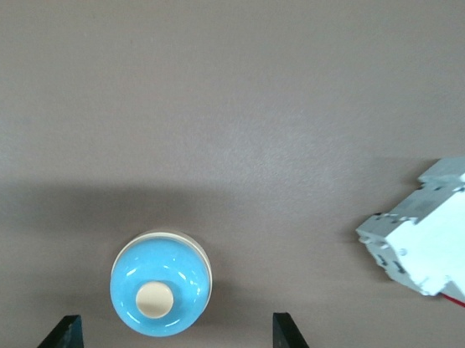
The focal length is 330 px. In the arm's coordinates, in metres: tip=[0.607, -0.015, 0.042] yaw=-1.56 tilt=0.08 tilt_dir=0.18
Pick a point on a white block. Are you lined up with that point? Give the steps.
White block: pixel (422, 238)
Where the gripper would land: (179, 310)
Offset right in the picture ≈ 0.132 m
Offset up in the picture ≈ 0.038 m
Picture right, in the arm's axes = (cos(yaw), sin(yaw)) = (cos(-1.56), sin(-1.56)) = (0.011, -1.000)
Picture up, in the arm's axes = (-sin(yaw), cos(yaw)) = (1.000, 0.011)
Move = offset right × picture right + offset up × picture up = 0.132 × (0.011, -1.000) + 0.038 × (1.000, 0.011) = (0.039, -0.132) m
Goal = tip + move = (0.607, -0.015) + (0.039, -0.132) = (0.646, -0.147) m
Distance to move = √(0.039² + (-0.132)²) = 0.138 m
Lined up (within 0.02 m)? 0.138 ≥ 0.02, so no
